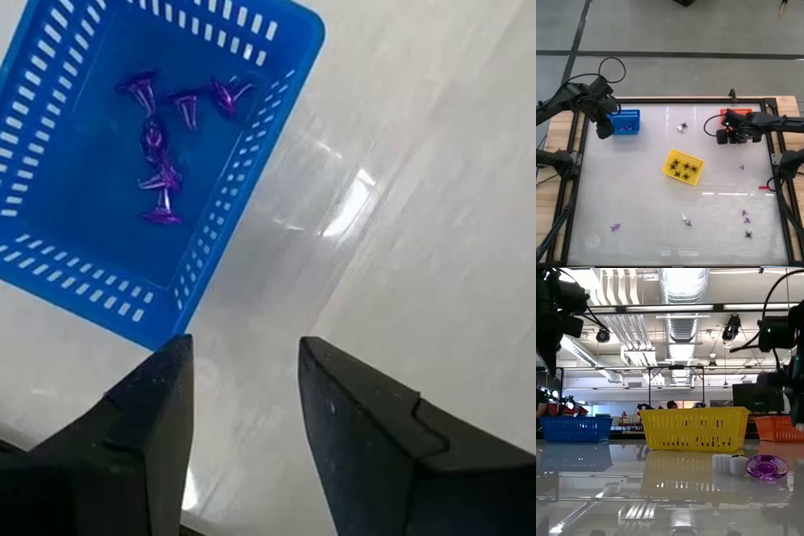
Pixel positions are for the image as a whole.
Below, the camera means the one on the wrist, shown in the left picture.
Per the wrist feed, pointing the jaws at the blue basket at (133, 149) needs a move up.
Counting only the direction the gripper points, the blue basket at (133, 149) is ahead of the jaw tips by 0.157 m.
The lateral correction needed for the blue basket at (133, 149) is to the left.
